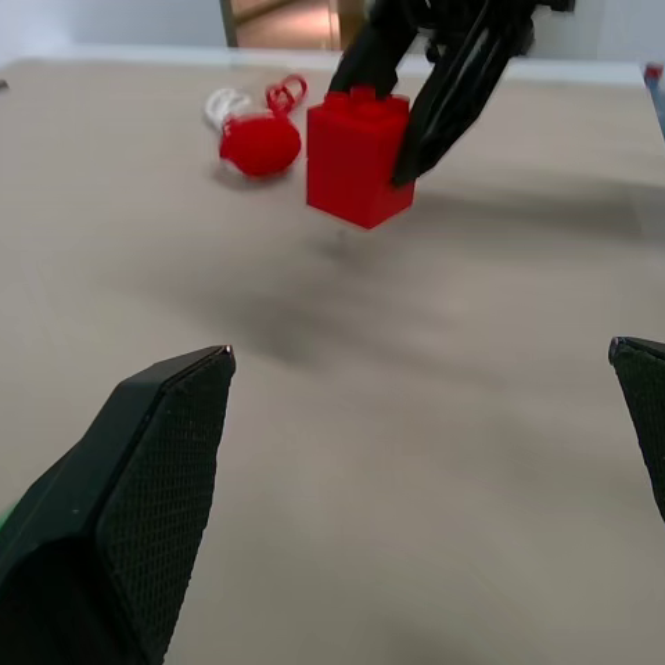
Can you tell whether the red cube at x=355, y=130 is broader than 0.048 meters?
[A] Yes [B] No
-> B
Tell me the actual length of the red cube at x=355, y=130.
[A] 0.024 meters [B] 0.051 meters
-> B
